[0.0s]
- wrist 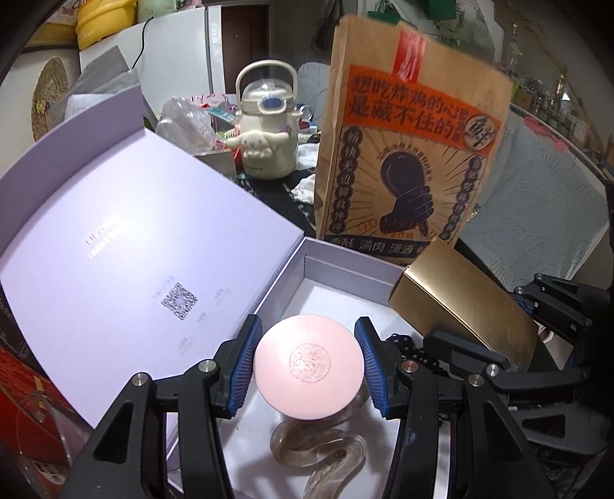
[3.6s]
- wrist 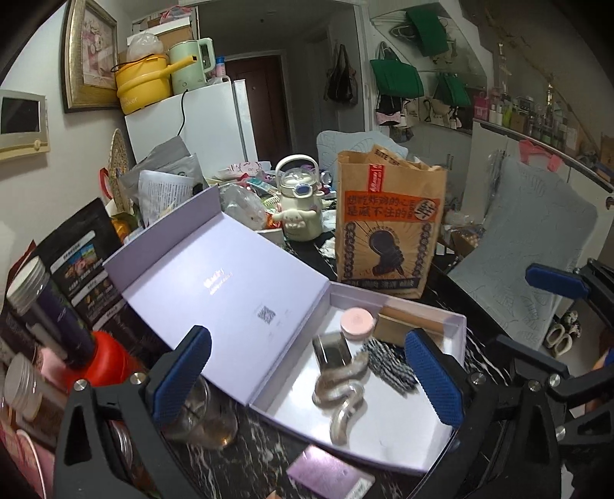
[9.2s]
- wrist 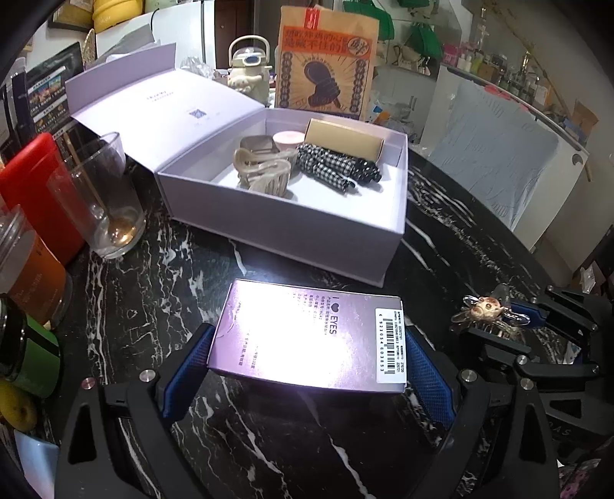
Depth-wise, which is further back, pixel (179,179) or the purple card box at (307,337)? Pixel (179,179)
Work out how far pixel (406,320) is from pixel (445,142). 82.8 centimetres
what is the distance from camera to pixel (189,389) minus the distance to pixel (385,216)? -16.3 centimetres
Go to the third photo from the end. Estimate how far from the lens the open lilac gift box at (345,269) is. 21.2 centimetres
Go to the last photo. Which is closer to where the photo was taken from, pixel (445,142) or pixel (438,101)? Pixel (445,142)
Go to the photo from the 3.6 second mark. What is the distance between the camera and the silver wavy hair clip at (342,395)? 24.1 centimetres
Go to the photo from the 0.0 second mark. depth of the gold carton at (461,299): 10.7 centimetres
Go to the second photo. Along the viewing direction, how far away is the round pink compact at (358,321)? 33.9 centimetres
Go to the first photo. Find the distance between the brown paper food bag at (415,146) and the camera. 15.2 centimetres
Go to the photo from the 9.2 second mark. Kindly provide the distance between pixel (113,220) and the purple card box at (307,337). 20.2 centimetres
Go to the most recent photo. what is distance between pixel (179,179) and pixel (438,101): 181.9 centimetres
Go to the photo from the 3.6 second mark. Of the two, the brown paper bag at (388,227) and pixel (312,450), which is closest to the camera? Pixel (312,450)
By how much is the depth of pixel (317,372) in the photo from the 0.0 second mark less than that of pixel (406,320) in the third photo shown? 7.6 centimetres
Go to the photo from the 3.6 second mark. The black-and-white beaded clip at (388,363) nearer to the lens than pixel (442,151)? Yes
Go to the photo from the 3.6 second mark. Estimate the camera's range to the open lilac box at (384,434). 21.9 centimetres
